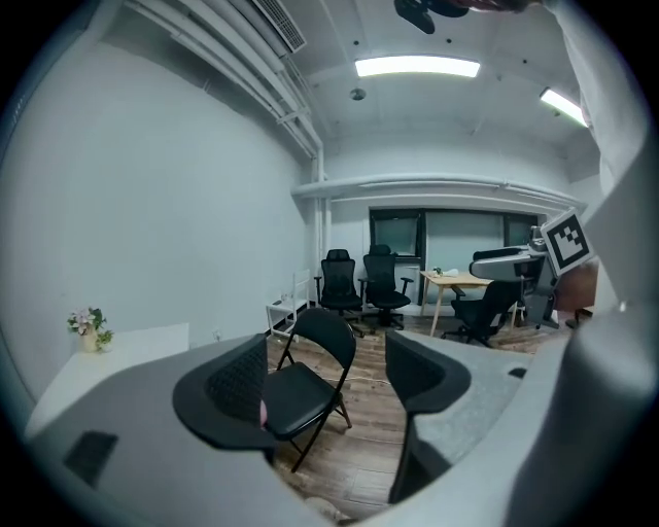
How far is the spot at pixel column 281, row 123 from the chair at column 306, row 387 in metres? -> 2.57 meters
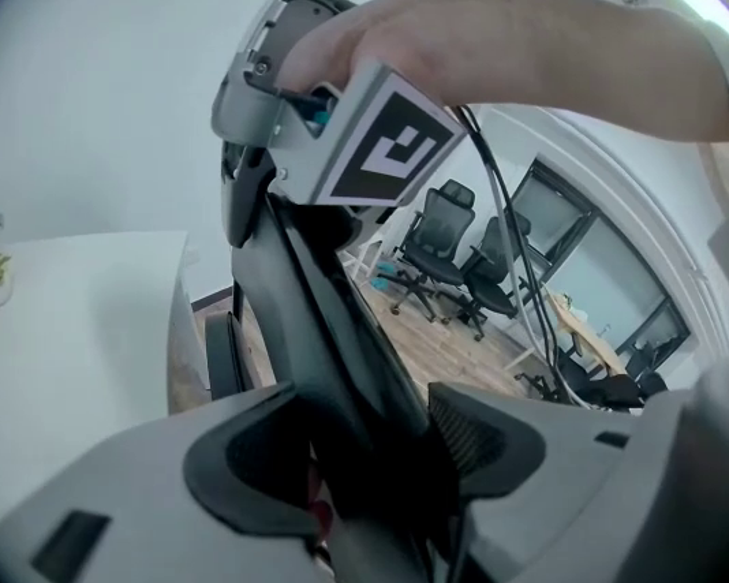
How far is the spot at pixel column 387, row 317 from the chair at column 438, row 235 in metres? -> 0.95 meters
